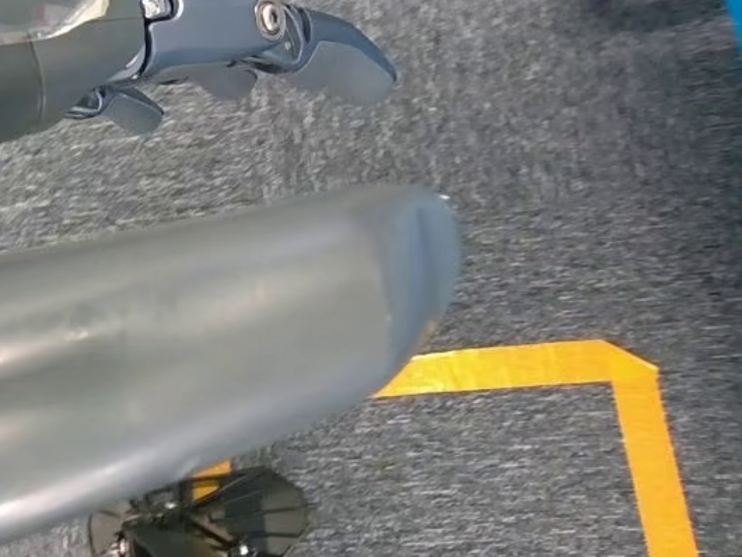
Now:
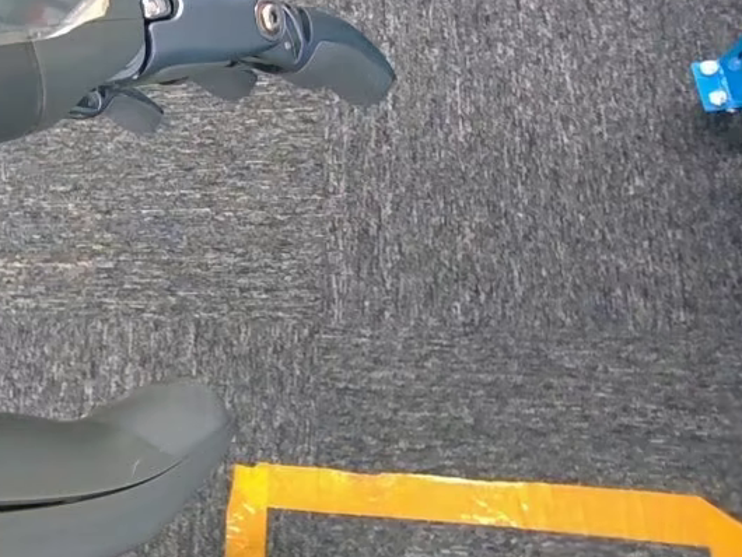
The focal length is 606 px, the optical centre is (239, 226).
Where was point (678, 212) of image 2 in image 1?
[572, 90]
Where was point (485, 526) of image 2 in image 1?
[423, 394]
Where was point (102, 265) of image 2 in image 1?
[40, 203]
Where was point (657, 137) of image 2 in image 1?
[549, 24]
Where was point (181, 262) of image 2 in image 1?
[118, 192]
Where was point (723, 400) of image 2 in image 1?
[617, 254]
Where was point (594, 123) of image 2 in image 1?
[493, 16]
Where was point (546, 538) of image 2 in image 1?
[477, 395]
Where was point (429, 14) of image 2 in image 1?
out of view
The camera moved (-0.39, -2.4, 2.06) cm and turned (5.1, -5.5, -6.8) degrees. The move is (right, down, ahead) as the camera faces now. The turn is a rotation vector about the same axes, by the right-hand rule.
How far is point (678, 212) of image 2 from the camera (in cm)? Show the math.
Same point in image 1: (572, 90)
Lens distortion: small
Without the rotation = (572, 90) rotated by (-5.1, 5.5, 6.8) degrees = (658, 185)
Shift in y = 185 - 212 = -27 px
Pixels from centre = 185 - 226 = -41 px
Depth = (focal length × move down - pixels from centre × move ahead) / shift = (606 × (-2.4) - (-41) × 2.06) / (-27) = (-1454.4 - (-84.46)) / (-27) = -1369.94 / (-27) = 50.7 cm
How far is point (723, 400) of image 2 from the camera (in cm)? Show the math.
Same point in image 1: (617, 254)
Lens distortion: small
Without the rotation = (617, 254) rotated by (-5.1, 5.5, 6.8) degrees = (698, 364)
Shift in y = 364 - 400 = -36 px
Pixels from centre = 364 - 226 = 138 px
Depth = (focal length × move down - pixels from centre × move ahead) / shift = (606 × (-2.4) - 138 × 2.06) / (-36) = (-1454.4 - 284.28) / (-36) = -1738.68 / (-36) = 48.3 cm
